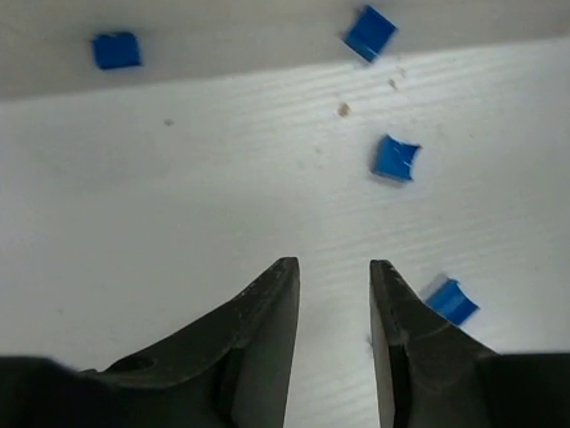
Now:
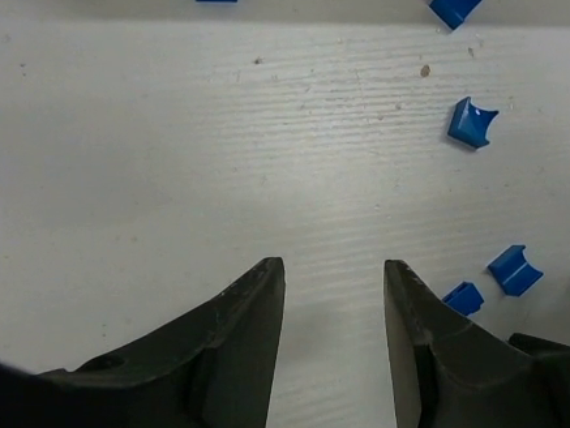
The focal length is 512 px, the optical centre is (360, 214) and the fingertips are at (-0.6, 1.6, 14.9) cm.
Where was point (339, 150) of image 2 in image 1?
[261, 200]
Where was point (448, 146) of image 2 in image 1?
[373, 184]
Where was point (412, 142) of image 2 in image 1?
[335, 184]
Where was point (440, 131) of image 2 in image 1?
[364, 169]
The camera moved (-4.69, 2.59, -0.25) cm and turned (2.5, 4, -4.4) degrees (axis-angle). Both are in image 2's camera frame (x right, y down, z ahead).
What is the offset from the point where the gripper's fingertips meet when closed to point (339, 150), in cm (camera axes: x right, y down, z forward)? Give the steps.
Same point in image 1: (261, 200)
Lens distortion: small
Corrected for the turn = (261, 200) rotated by (-2.5, -4, 4.4) degrees = (224, 213)
Disparity in x = 224 - 339 = -115 px
Pixels from centre = 224 - 360 = -136 px
Depth = (focal length * move right - pixels from centre * move ahead) / disparity = (512 * (-4.69) - (-136) * (-0.25)) / (-115) = (-2401.28 - 34) / (-115) = -2435.28 / (-115) = 21.2 cm
Right of the camera = (x - centre x) * depth / focal length = (339 - 360) * 21.2 / 512 = -0.9 cm
Down from the camera = (y - centre y) * depth / focal length = (150 - 214) * 21.2 / 512 = -2.6 cm
From the fingertips = (right, down, depth) - fingertips = (-0.9, -2.6, 21.2) - (-0.6, 1.6, 14.9) = (-0.3, -4.2, 6.3) cm
If I closed now, would that point be between the fingertips? no
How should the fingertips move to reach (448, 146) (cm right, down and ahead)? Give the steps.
Same point in image 1: (373, 184)
Lens distortion: small
Corrected for the turn = (373, 184) rotated by (-2.5, -4, 4.4) degrees = (339, 206)
Disparity in x = 339 - 448 = -109 px
Pixels from centre = 339 - 360 = -21 px
Depth = (focal length * move right - pixels from centre * move ahead) / disparity = (512 * (-4.69) - (-21) * (-0.25)) / (-109) = (-2401.28 - 5.25) / (-109) = -2406.53 / (-109) = 22.1 cm
Right of the camera = (x - centre x) * depth / focal length = (448 - 360) * 22.1 / 512 = 3.8 cm
Down from the camera = (y - centre y) * depth / focal length = (146 - 214) * 22.1 / 512 = -2.9 cm
From the fingertips = (right, down, depth) - fingertips = (3.8, -2.9, 22.1) - (-0.6, 1.6, 14.9) = (4.4, -4.5, 7.2) cm
If I closed now, would that point be between the fingertips? no
